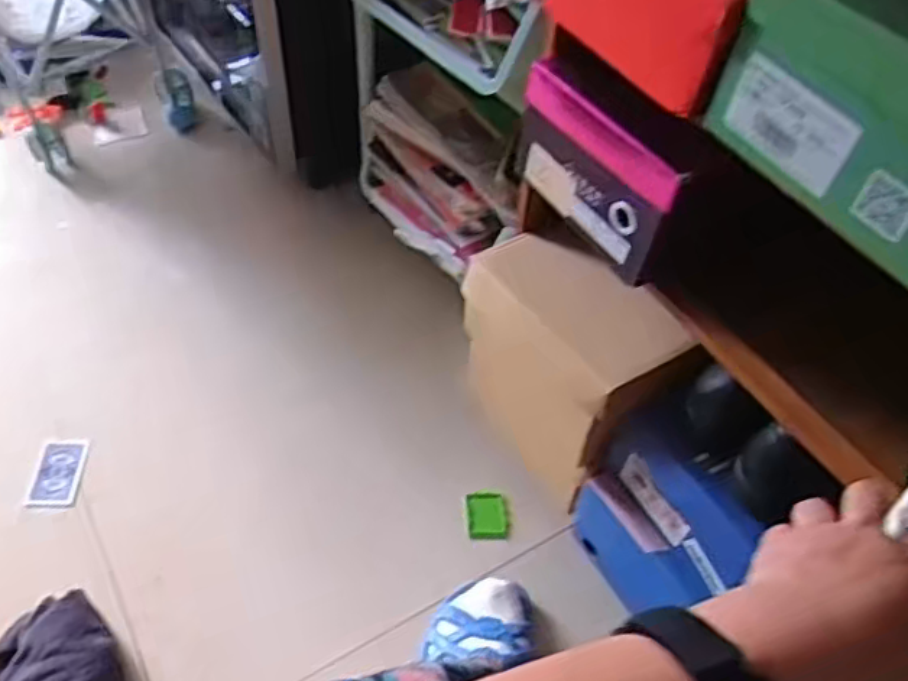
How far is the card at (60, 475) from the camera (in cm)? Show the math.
Edges: (67, 440), (48, 509)
Physical size ~ 8.7 cm
Size in the image = sqrt((67 - 48)**2 + (509 - 440)**2) = 72 px
Focal length ~ 810 px
Distance = focal length * physical size / size in the image = 810 * 8.7 / 72 = 97.9 cm
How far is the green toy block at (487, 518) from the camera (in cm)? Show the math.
Edges: (487, 491), (487, 540)
Physical size ~ 5.8 cm
Size in the image = 540 - 491 = 49 px
Distance = focal length * physical size / size in the image = 810 * 5.8 / 49 = 95.9 cm
